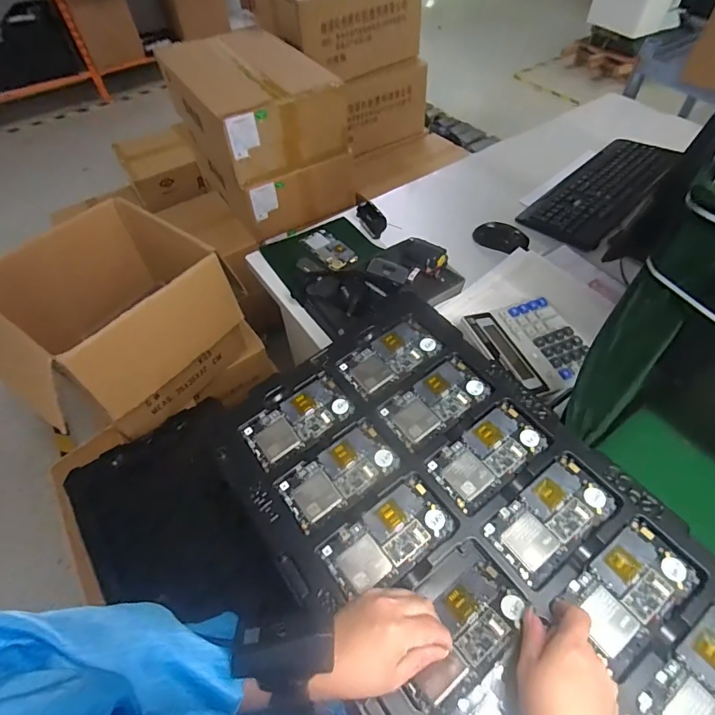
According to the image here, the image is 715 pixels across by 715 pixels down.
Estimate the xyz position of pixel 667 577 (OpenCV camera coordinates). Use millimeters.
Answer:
(281, 200, 388)

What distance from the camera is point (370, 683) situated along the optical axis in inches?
12.46

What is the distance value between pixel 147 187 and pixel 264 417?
4.775ft

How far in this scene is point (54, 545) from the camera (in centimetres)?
121.5

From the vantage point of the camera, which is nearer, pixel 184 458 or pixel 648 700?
pixel 648 700

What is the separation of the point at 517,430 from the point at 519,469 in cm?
4.6

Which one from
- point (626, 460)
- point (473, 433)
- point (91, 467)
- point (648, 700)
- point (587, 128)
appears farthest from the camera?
point (587, 128)

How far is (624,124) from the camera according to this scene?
3.719 ft

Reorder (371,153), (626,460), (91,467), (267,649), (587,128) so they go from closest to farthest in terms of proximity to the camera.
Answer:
(267,649)
(626,460)
(91,467)
(587,128)
(371,153)

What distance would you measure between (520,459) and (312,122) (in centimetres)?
105.7

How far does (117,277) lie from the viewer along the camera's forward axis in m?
1.113

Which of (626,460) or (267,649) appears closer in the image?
(267,649)

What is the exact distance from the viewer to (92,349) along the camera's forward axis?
2.467 feet

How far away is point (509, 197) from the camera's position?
3.097 feet

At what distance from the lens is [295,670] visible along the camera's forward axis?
294mm

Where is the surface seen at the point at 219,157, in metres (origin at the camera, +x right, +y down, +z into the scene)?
(-0.421, -0.608, 1.298)

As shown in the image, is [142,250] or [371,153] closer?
[142,250]

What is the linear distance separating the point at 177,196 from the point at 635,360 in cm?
169.6

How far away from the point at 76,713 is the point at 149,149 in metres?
1.872

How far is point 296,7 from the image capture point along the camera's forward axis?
1.343 meters

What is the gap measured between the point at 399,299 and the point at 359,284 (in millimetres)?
165

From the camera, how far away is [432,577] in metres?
0.404

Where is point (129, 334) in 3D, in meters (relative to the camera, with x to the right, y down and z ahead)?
(-0.428, -0.043, 0.800)
